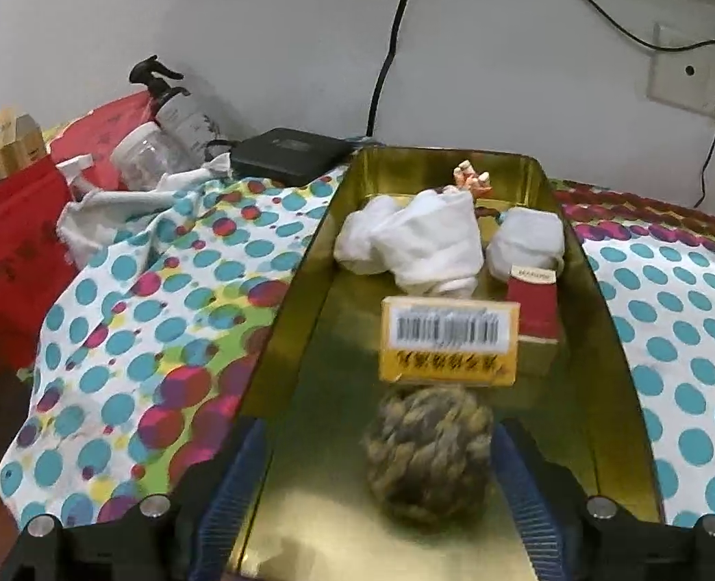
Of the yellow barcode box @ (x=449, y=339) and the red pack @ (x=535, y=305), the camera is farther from the red pack.
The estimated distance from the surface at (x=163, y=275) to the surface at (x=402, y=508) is 26 cm.
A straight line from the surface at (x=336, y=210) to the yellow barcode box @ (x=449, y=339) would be 16 cm long.
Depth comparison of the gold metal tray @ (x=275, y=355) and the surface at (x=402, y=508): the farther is the gold metal tray @ (x=275, y=355).
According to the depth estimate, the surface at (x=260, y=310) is 28 cm from the camera.
